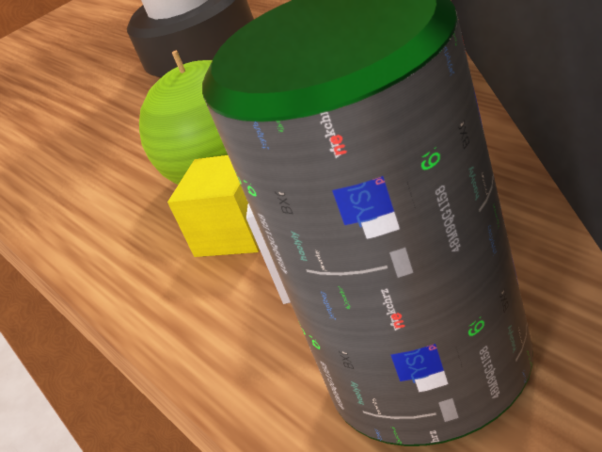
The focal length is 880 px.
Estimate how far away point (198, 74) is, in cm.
39.3
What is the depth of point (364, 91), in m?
0.191
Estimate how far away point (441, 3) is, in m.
0.210
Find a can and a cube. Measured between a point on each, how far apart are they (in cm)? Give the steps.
Can: pixel (378, 209), depth ≈ 20.7 cm
Cube: pixel (213, 209), depth ≈ 35.9 cm
Difference in the image plane ≈ 5.5 cm
Depth difference = 35.9 − 20.7 = 15.2 cm
Total distance = √(difference in the image plane² + depth difference²) = √(5.5² + 15.2²) = 16.2 cm
